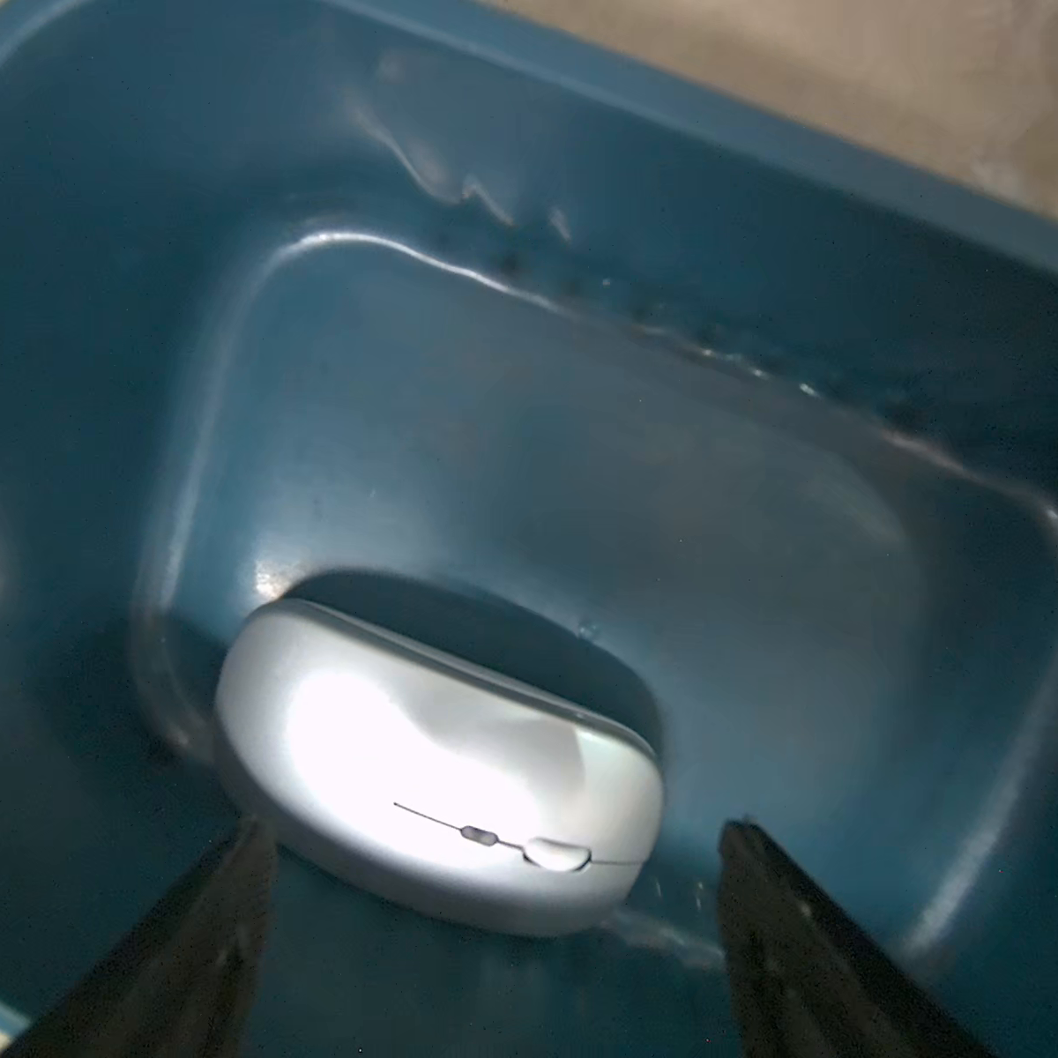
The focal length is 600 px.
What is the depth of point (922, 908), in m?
0.152
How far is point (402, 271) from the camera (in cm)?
13.9
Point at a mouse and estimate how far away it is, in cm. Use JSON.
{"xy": [465, 795], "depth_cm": 12.7}
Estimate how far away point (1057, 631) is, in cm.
13.9
